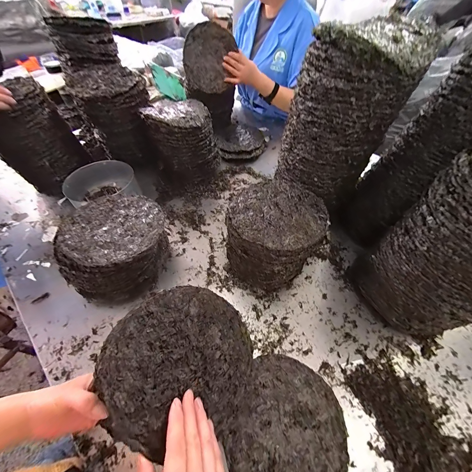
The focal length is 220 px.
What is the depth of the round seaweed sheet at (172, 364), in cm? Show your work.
Opposite edges: (104, 426), (246, 328)
Physical size ≈ 23.3 cm
Apparent size = √((246 − 104)² + (426 − 328)²) = 173 px
Distance from the camera = focal length × physical size ÷ apparent size = 220 × 23.3 ÷ 173 = 29.6 cm
